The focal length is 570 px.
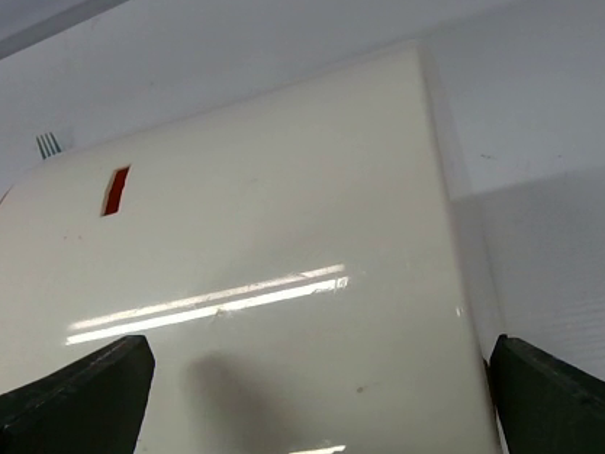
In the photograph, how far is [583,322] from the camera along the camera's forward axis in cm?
34.3

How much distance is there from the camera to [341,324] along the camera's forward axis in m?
0.14

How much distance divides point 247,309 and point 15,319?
76mm

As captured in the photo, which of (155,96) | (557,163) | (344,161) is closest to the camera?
(344,161)

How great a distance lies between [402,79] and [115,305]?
0.11 meters

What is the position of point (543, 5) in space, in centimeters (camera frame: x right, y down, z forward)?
(16.4, -15.1, 39.4)

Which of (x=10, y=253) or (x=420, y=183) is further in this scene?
(x=10, y=253)

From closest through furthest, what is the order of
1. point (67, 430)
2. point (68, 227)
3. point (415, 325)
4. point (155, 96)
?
point (67, 430), point (415, 325), point (68, 227), point (155, 96)

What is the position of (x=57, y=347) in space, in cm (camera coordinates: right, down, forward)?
(-7.1, 3.5, 16.5)

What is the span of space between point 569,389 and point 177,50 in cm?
47.5

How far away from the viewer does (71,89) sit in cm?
54.9

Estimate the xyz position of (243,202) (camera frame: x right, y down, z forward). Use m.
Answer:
(-0.017, -0.007, 0.166)

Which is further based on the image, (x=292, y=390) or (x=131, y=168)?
(x=131, y=168)

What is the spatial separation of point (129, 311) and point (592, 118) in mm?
326

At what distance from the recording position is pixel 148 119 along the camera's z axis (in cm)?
50.7

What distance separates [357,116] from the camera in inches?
6.61

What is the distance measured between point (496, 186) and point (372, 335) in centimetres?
27.1

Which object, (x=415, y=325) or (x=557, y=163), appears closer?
(x=415, y=325)

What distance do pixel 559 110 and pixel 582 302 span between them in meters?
0.13

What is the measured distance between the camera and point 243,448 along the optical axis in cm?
14.3

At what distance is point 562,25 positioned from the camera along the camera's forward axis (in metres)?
0.39

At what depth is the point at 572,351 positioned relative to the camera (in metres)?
0.34

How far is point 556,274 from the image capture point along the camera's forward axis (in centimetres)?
35.5
